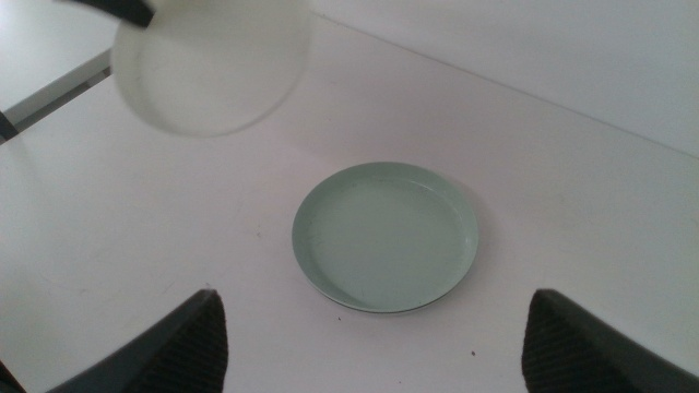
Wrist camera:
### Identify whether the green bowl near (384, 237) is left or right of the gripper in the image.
right

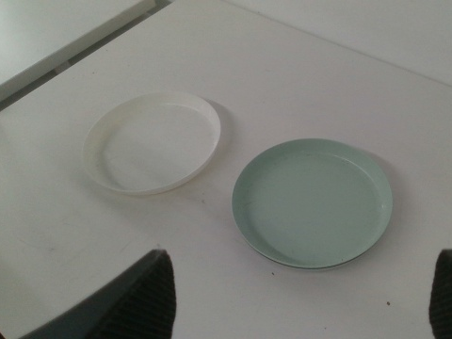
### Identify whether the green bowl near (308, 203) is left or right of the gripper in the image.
right

